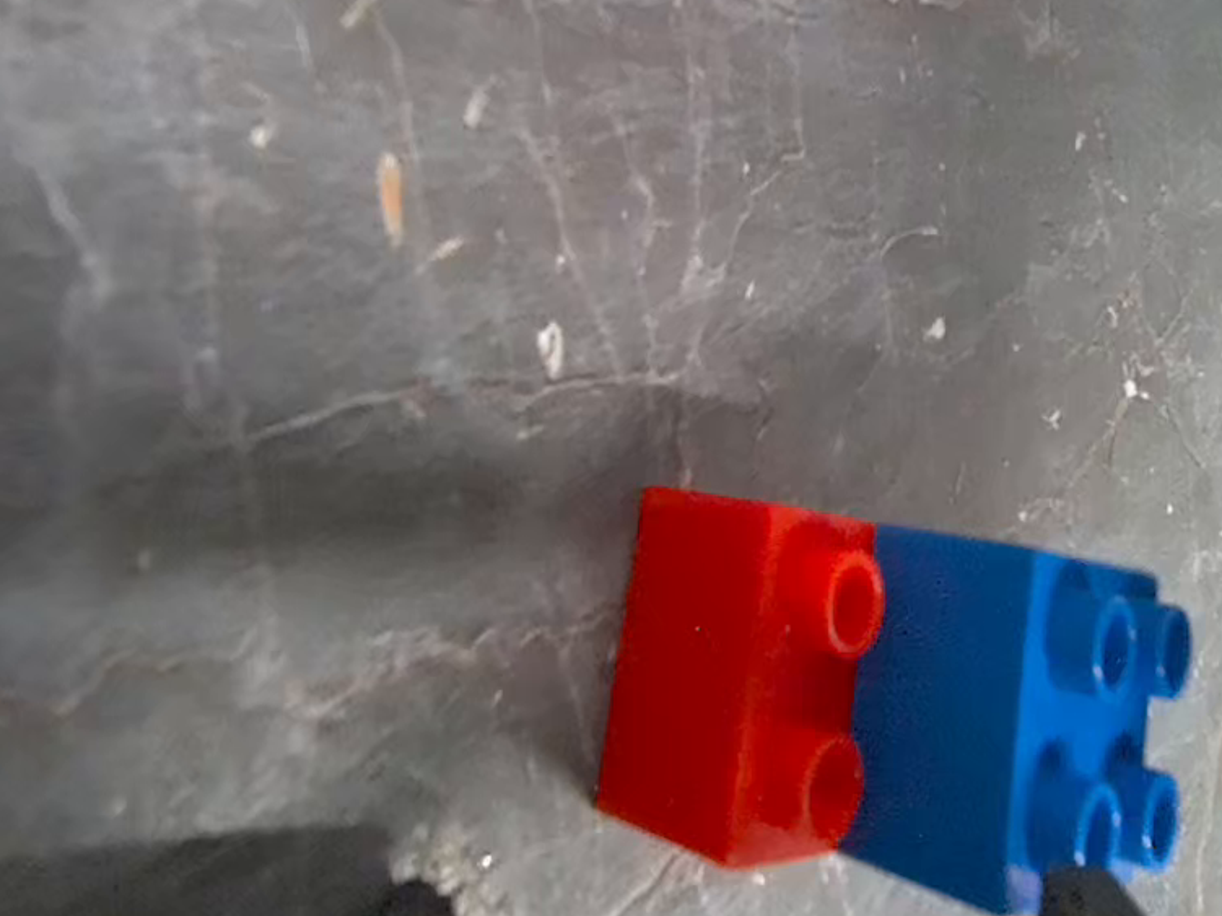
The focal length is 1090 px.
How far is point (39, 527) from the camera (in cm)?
7.5
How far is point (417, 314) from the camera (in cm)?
9.7
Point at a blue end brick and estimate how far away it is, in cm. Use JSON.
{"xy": [1011, 672], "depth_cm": 10.1}
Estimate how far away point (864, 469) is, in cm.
14.8
